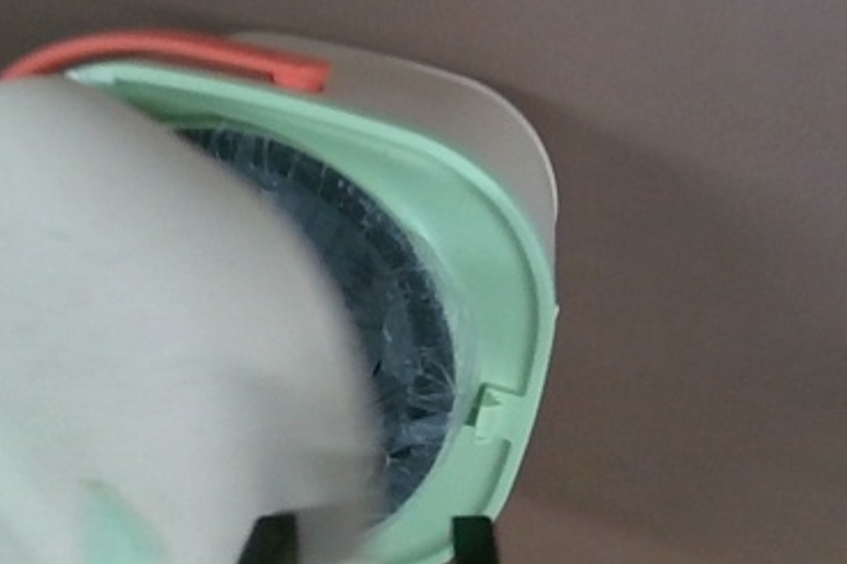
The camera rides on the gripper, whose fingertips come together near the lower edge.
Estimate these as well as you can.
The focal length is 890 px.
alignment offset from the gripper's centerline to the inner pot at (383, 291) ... Left by 0.2 inches, up by 1.1 inches.
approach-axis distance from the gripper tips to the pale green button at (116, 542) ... 0.9 inches.
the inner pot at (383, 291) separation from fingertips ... 3.8 inches.
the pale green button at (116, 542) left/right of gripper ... Left.
